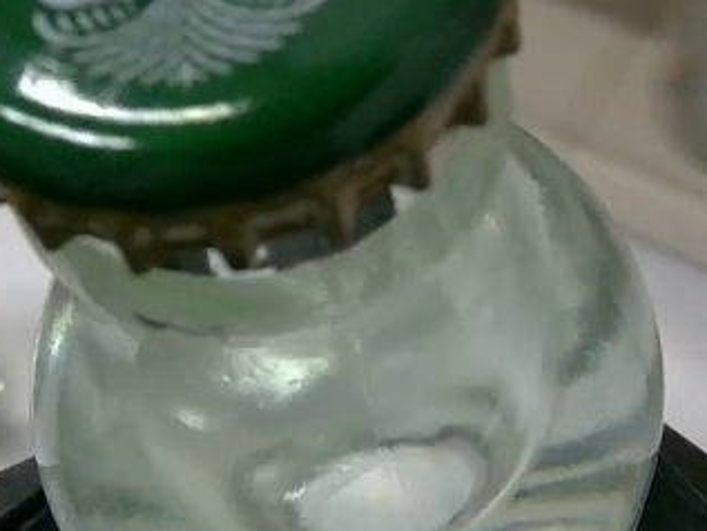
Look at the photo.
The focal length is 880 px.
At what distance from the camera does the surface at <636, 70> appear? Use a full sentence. In this image, the depth of the surface at <636, 70> is roughly 36 centimeters.
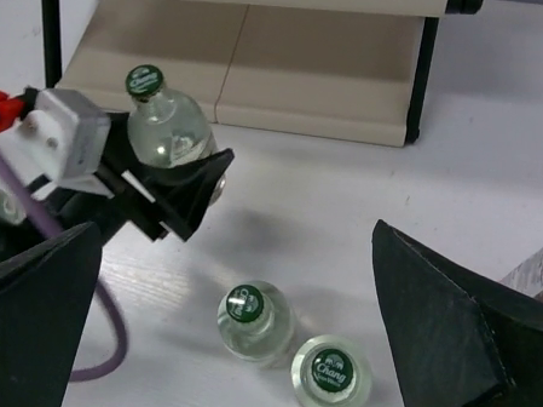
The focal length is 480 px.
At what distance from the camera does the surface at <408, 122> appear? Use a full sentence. In this image, the depth of the surface at <408, 122> is roughly 55 centimeters.
